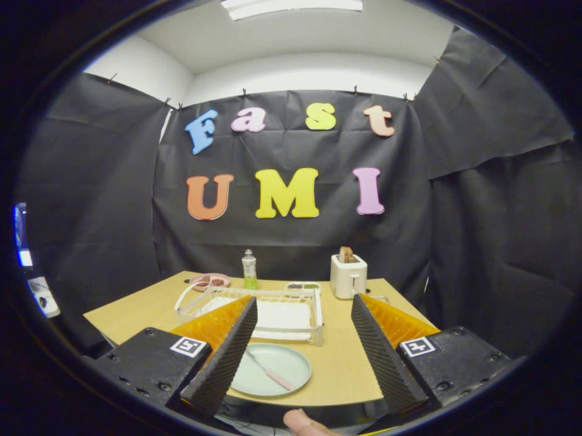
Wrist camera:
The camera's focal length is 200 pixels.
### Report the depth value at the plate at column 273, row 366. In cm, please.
29.2 centimeters

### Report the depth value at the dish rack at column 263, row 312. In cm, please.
59.5 centimeters

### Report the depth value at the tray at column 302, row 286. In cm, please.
86.9 centimeters

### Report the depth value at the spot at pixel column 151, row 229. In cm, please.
103.2 centimeters

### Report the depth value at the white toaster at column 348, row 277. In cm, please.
69.4 centimeters

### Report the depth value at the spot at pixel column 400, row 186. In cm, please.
104.8 centimeters

